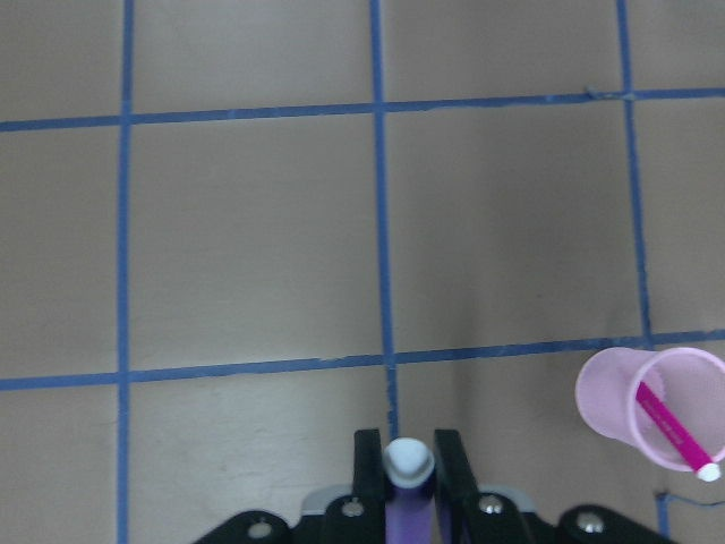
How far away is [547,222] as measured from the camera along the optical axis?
49.9cm

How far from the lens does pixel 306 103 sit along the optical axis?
0.503 meters

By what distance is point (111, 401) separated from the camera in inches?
18.49

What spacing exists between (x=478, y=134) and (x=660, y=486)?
14.41 inches

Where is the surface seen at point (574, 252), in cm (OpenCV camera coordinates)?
(19.8, -2.1, 49.7)

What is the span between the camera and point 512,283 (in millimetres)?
491

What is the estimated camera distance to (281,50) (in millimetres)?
508

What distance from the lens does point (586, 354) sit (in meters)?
0.487

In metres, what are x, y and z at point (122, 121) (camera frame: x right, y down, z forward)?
(-0.229, -0.144, 0.496)

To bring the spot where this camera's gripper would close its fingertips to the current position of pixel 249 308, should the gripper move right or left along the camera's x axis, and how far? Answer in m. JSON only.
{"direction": "left", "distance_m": 0.119}

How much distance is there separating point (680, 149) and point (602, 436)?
0.287m

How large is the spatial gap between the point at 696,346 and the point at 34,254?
62.0 centimetres

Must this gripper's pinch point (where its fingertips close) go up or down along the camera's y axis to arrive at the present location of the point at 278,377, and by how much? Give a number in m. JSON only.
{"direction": "down", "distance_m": 0.037}

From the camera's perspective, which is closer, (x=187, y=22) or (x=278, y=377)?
(x=278, y=377)

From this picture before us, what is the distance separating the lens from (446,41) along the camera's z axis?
514 mm

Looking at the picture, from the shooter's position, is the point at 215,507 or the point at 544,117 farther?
the point at 544,117

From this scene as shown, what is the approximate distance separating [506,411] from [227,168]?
1.128ft

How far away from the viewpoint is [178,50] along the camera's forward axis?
0.505 meters

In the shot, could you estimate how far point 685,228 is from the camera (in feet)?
1.649

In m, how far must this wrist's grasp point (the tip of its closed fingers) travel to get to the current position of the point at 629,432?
0.307

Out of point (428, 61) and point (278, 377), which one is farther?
point (428, 61)

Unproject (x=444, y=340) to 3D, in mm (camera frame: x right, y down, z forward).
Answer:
(73, 61, 484)

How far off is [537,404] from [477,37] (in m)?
0.355

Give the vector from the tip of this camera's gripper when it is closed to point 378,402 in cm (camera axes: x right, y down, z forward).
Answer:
(0.0, 5.9, 31.6)

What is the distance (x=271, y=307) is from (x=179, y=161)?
16.3 centimetres
